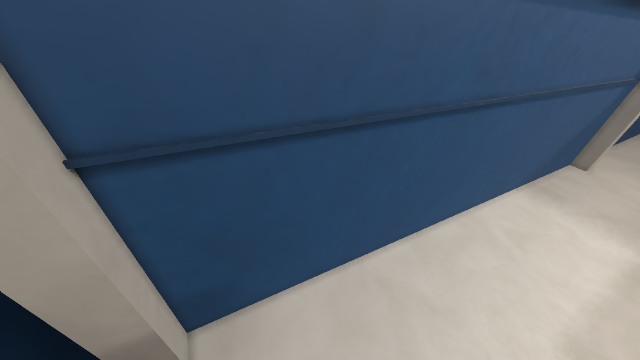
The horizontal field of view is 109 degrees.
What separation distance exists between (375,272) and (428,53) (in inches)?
48.90

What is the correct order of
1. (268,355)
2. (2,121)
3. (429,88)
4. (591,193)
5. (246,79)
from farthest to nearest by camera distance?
(591,193), (268,355), (429,88), (246,79), (2,121)

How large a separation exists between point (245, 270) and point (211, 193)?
1.614 ft

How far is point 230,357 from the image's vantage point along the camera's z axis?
1.076 meters

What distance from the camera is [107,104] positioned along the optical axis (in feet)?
1.724

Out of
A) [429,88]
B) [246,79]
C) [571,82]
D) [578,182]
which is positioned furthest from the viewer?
[578,182]

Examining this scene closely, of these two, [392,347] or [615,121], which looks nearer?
[392,347]

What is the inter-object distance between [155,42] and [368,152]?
0.798 m

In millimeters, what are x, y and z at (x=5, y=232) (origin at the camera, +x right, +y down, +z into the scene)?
(-602, 101, 438)

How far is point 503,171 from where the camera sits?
1.919 metres

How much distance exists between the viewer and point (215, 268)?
0.983 meters

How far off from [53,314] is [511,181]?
2962mm

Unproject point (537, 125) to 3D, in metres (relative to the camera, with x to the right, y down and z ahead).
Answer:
(1.631, -0.409, 1.714)

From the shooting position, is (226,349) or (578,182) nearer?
(226,349)

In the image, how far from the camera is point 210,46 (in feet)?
1.815

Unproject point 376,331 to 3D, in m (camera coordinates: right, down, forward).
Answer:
(0.297, 0.797, 1.203)

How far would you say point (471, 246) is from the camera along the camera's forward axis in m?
1.702

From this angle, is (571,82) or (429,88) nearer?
(429,88)

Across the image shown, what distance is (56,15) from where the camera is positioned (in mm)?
423

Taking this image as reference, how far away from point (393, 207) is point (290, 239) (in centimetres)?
67.1

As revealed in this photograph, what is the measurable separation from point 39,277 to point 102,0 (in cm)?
60.6

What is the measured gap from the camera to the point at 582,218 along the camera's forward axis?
2.035 m

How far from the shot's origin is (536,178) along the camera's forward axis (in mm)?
2493
